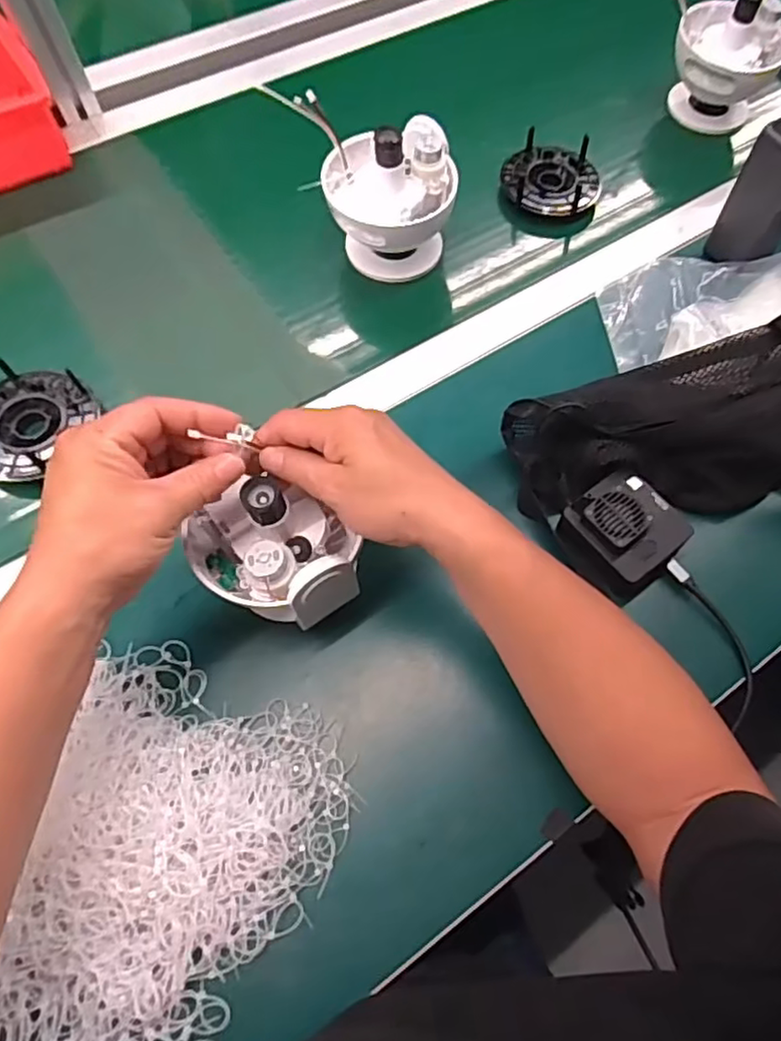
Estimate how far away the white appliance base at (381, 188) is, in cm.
57.6
